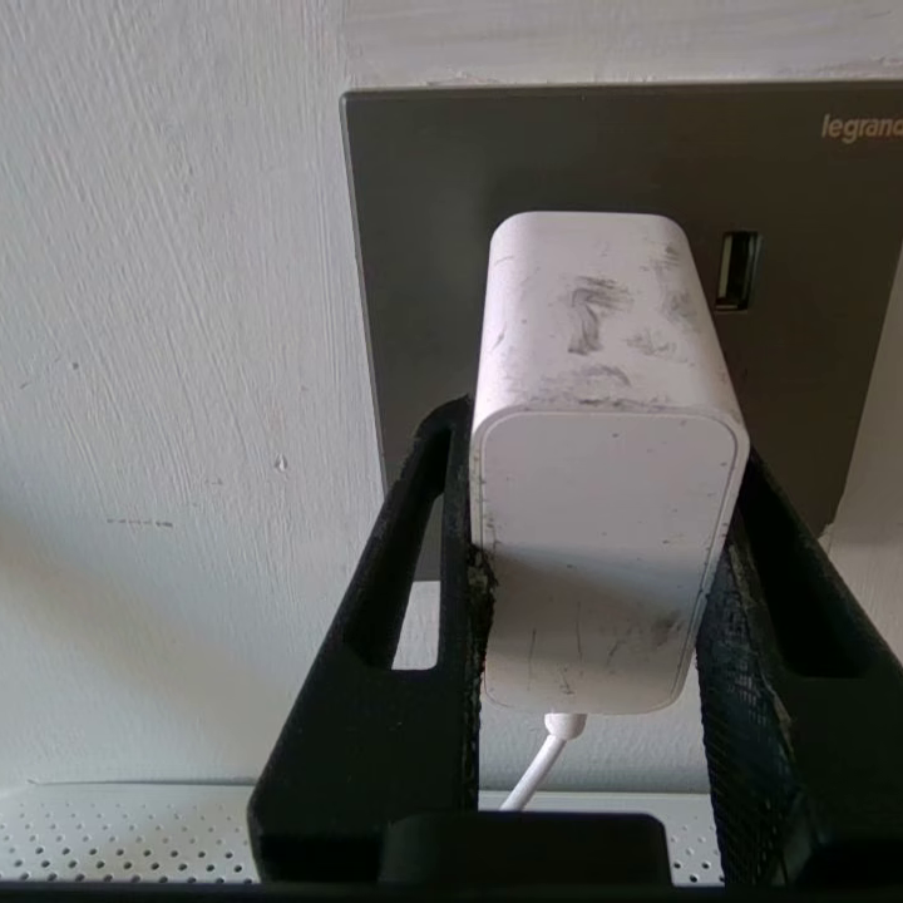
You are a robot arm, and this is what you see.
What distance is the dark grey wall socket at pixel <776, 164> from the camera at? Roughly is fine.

~121 mm

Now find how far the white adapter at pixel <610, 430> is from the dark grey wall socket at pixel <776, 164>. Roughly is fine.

~60 mm

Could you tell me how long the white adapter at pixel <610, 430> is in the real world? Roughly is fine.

~72 mm

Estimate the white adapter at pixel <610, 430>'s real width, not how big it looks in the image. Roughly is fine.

~30 mm

